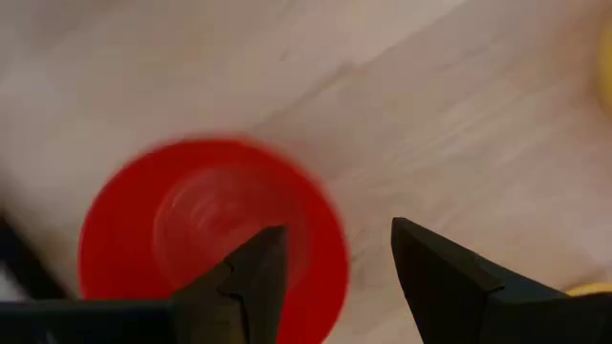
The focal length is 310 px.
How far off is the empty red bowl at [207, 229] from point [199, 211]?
1.1 cm
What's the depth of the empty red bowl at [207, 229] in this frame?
16.7 cm
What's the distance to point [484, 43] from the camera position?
16.9 cm
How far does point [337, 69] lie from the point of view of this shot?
16.5 cm
